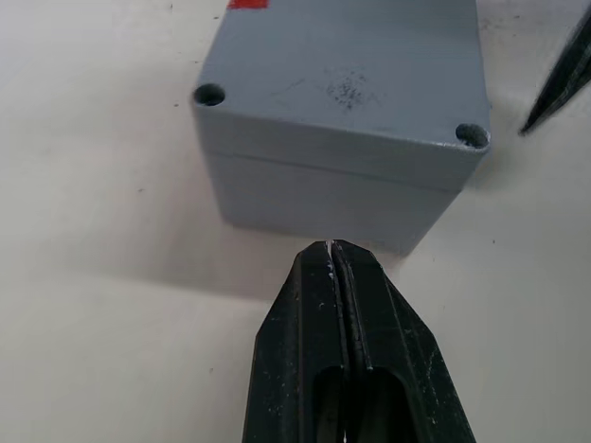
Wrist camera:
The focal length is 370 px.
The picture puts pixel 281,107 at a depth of 8.5 cm.
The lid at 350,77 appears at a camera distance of 9.0 cm.
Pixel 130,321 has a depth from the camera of 11.2 cm.
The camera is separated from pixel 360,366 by 5.8 cm.
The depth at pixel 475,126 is 8.5 cm.
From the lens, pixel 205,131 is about 9.0 cm away.
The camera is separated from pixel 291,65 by 9.2 cm.
